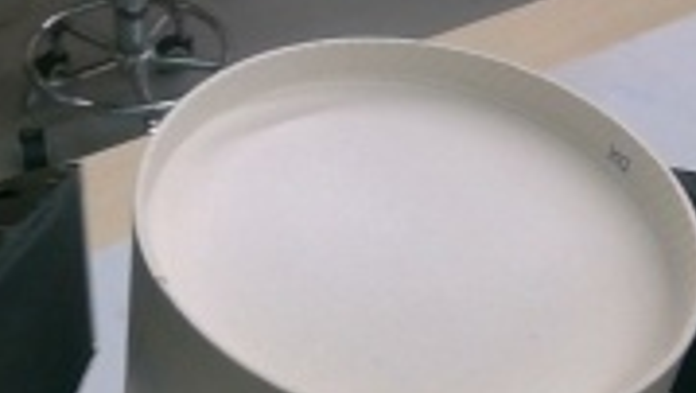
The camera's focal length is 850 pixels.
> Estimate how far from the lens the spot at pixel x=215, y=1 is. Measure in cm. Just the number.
165.3
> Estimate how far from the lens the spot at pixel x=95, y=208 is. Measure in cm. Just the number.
33.7
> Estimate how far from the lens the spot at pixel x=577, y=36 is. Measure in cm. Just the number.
49.3
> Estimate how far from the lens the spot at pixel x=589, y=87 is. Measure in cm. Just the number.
43.5
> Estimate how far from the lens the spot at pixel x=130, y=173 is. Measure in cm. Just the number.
35.9
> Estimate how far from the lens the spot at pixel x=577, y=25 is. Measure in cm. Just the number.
50.6
